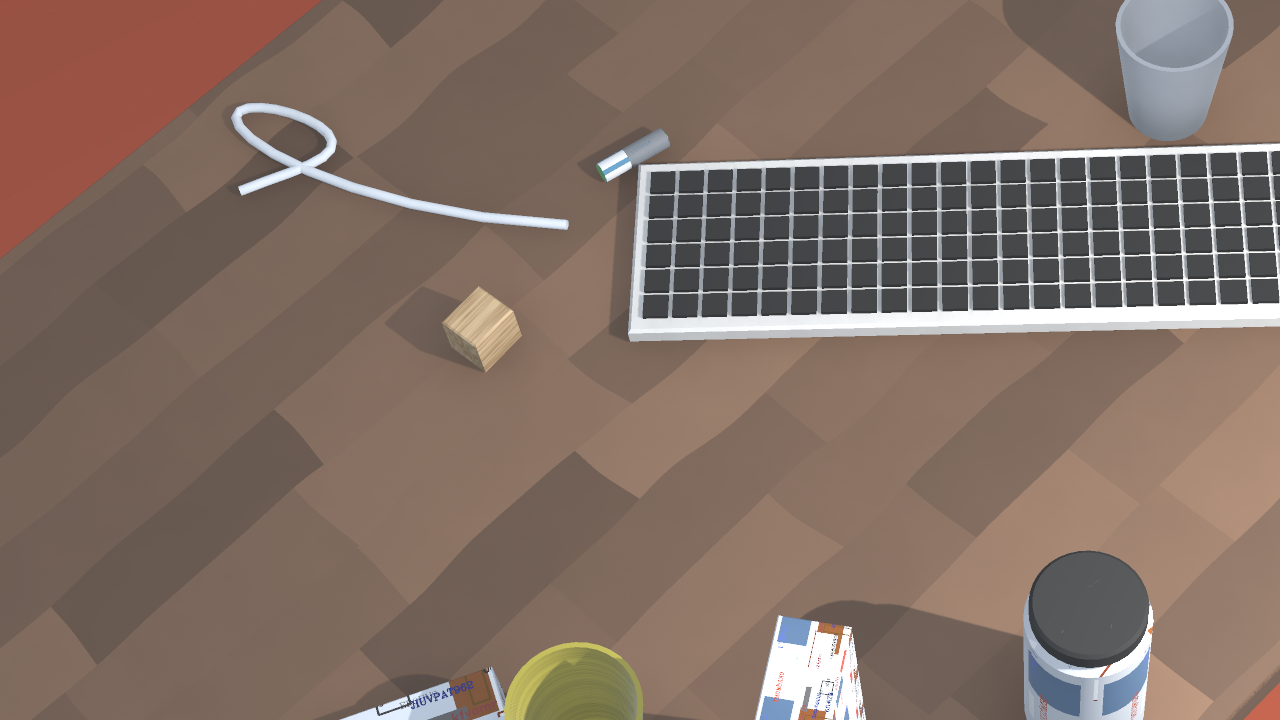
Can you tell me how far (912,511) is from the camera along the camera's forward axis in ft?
4.942

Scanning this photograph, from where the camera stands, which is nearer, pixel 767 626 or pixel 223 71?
pixel 767 626

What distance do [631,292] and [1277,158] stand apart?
42.0cm

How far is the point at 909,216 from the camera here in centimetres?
159.5

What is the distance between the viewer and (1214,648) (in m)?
1.436

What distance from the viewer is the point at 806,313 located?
1.568 m

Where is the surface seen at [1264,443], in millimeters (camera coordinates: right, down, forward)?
(377, 50, 1497)

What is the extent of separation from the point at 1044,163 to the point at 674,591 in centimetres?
37.1

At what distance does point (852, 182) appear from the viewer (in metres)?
1.614

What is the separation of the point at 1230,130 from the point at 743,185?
0.318 metres

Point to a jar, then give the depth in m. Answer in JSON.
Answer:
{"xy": [1086, 640], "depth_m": 1.292}

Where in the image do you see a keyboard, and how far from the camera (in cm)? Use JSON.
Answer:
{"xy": [958, 244], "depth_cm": 157.6}

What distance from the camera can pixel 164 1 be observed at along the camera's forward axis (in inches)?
103.71

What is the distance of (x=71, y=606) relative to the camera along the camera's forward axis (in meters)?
1.553

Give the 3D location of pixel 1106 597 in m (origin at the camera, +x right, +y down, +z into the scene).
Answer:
(0.245, 0.125, 1.302)

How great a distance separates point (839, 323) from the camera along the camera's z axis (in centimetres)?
156.3

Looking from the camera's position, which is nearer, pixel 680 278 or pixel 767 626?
pixel 767 626

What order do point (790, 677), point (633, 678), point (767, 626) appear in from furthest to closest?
point (767, 626) → point (633, 678) → point (790, 677)

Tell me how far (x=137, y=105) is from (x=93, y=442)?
1.022m
